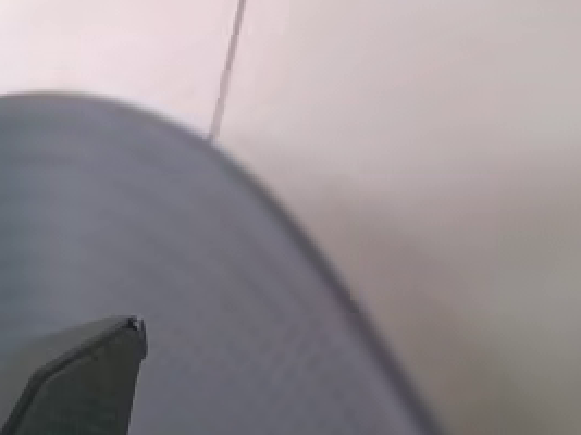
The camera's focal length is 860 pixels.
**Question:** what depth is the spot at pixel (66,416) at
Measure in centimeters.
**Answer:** Roughly 7.8 centimeters.

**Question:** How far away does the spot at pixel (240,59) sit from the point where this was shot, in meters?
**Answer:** Roughly 0.270 meters.

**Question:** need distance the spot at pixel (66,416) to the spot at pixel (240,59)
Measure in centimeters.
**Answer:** Roughly 20.3 centimeters.

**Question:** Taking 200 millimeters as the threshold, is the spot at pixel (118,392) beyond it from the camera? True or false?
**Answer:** False.

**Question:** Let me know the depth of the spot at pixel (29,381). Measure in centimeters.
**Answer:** Roughly 7.6 centimeters.

